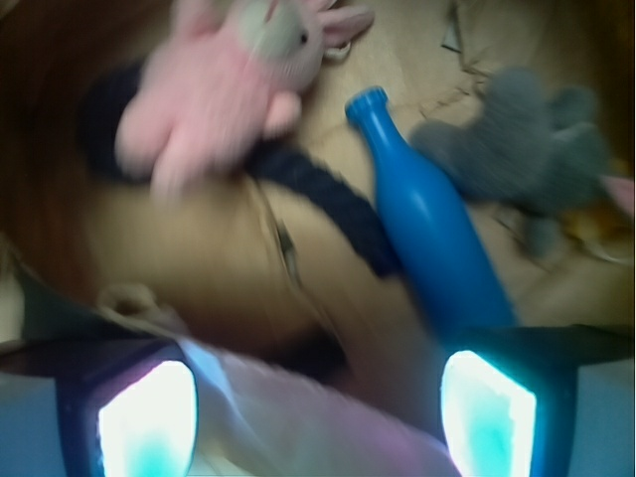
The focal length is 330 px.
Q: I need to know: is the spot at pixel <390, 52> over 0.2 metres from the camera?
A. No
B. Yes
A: A
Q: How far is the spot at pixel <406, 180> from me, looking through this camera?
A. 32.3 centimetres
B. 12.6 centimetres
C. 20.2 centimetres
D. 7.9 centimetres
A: B
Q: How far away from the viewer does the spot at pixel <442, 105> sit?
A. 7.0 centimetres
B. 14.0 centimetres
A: B
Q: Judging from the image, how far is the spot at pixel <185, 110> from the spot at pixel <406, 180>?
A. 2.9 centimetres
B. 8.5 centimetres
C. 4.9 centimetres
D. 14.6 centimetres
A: B
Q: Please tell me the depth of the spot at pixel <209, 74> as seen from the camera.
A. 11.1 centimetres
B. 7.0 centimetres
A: A
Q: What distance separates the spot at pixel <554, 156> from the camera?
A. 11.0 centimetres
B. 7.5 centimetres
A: A
